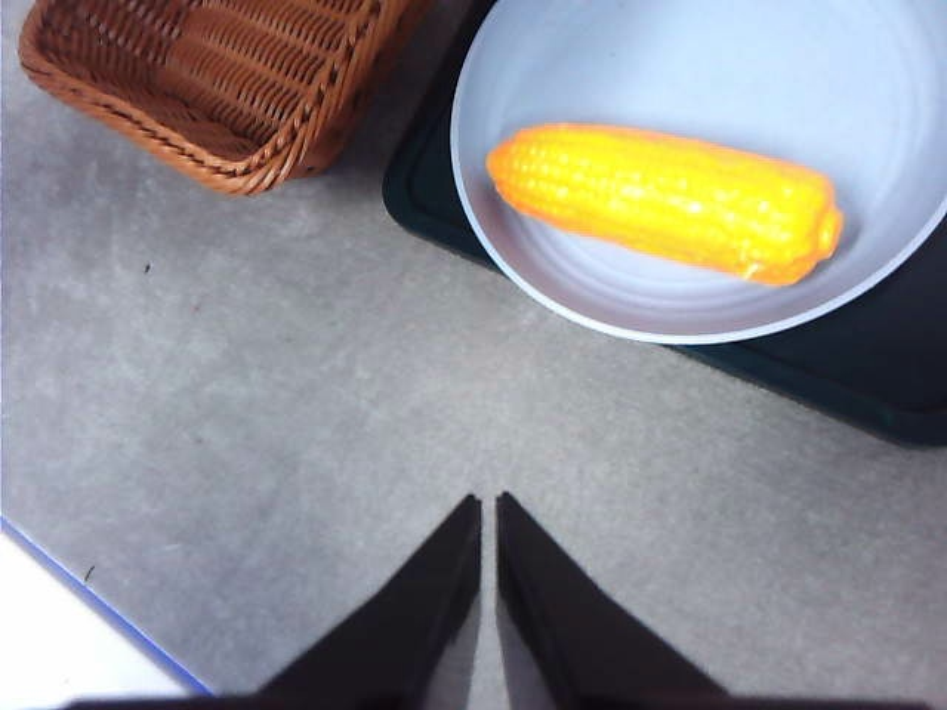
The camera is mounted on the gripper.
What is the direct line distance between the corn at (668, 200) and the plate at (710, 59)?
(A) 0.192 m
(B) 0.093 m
B
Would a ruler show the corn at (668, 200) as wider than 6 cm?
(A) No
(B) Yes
A
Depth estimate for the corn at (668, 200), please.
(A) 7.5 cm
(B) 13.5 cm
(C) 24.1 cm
C
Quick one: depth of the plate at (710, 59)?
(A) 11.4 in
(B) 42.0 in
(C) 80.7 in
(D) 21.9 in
A
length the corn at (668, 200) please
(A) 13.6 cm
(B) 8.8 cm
A
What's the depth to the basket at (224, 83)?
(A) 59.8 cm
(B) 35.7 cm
B
